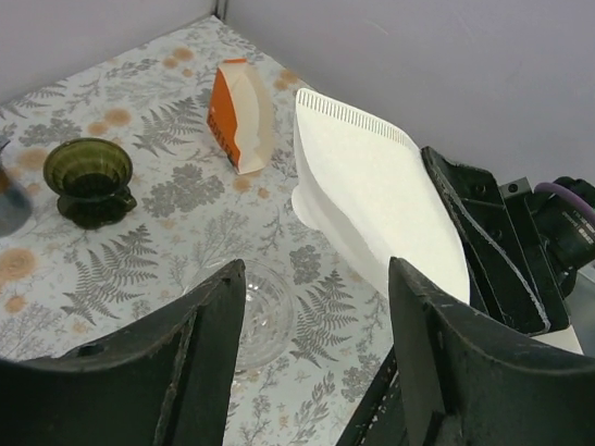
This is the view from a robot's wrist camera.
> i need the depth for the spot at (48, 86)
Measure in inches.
About 28.6 in
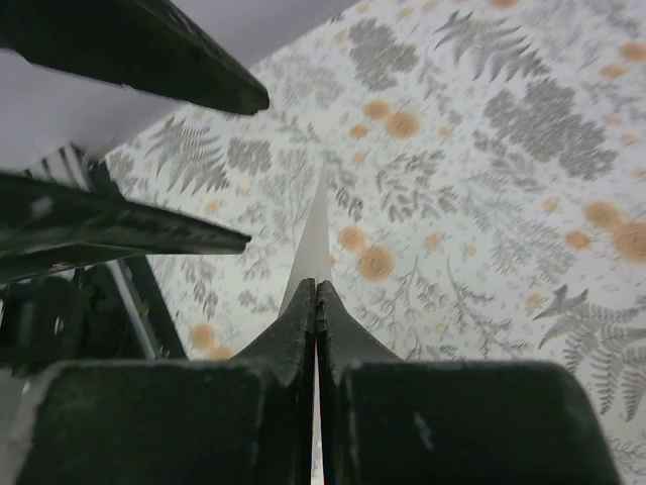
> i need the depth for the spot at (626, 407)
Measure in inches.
About 13.8 in
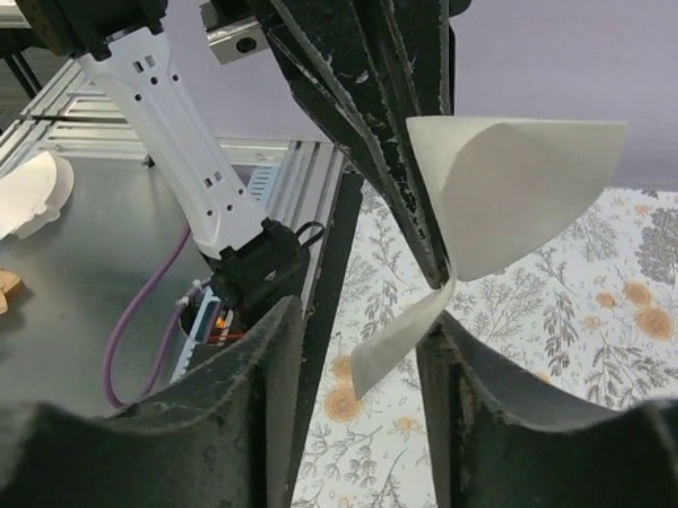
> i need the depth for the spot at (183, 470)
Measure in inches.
About 2.0 in
